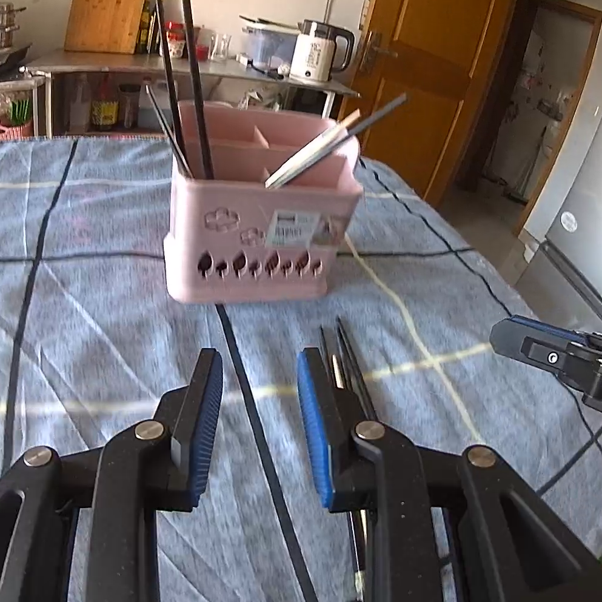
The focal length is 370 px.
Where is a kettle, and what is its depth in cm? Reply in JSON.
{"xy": [313, 59], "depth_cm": 117.1}
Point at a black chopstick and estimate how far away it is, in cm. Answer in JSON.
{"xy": [208, 168], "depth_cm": 24.5}
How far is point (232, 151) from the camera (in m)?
0.283
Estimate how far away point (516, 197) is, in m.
3.266
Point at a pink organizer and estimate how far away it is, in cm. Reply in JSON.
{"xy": [242, 239], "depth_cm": 28.6}
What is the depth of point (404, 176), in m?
1.750
